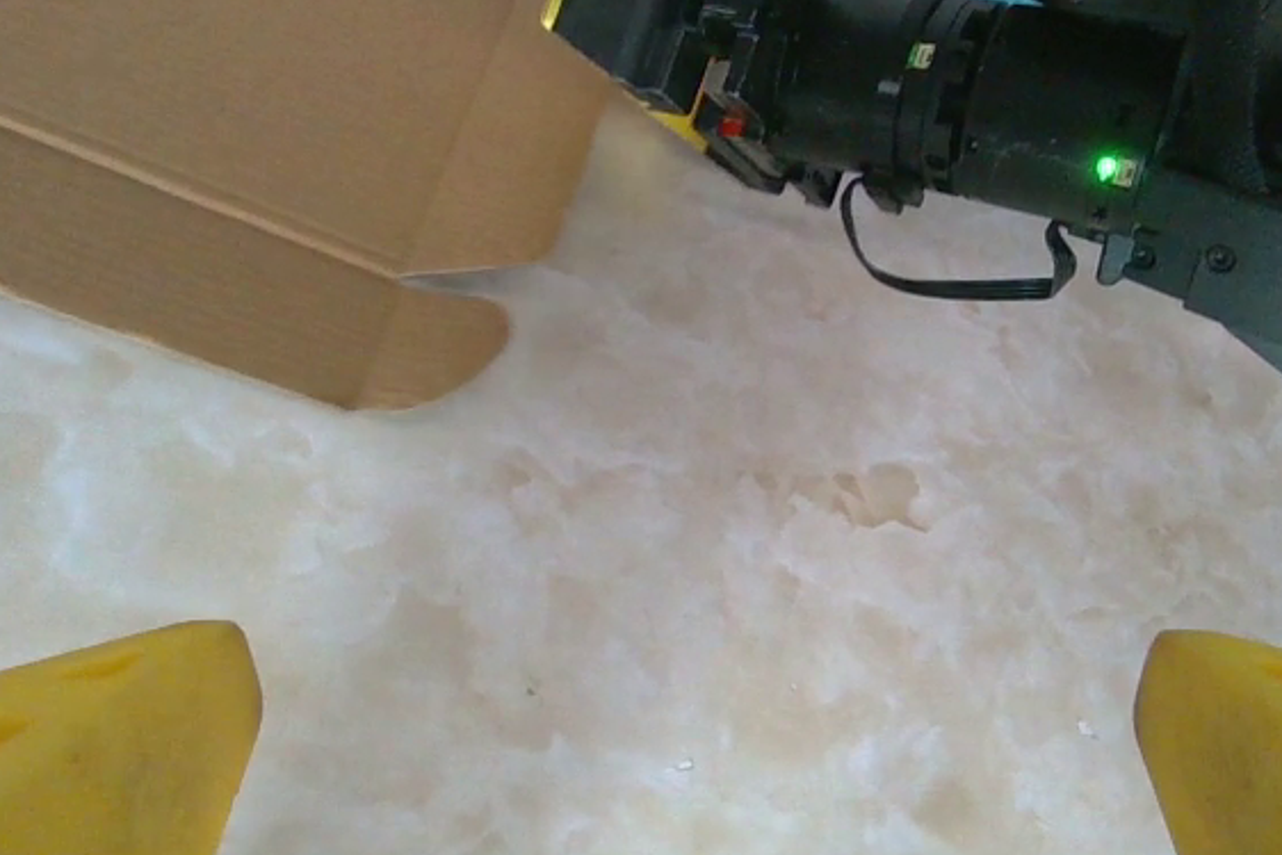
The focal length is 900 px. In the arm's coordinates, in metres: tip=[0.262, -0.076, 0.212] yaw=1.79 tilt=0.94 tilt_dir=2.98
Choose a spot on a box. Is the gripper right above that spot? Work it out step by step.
Box: pixel (281, 103)
Spot straight below the gripper: (384, 697)
Error right in the image ≈ -0.058 m
Error up in the image ≈ 0.188 m
Image right, in the arm's axes = (cos(yaw), sin(yaw)) = (cos(1.79), sin(1.79)) = (-0.217, 0.976)
Image up, in the arm's axes = (-sin(yaw), cos(yaw)) = (-0.976, -0.217)
Move = error right × image right + error up × image up = -0.058 × (-0.217, 0.976) + 0.188 × (-0.976, -0.217) = (-0.171, -0.097) m
Target = tip + move = (0.262, -0.076) + (-0.171, -0.097) = (0.091, -0.173) m
Distance to move = √((-0.171)² + (-0.097)²) = 0.197 m
Lined up (within 0.02 m)? 0.197 ≥ 0.02, so no
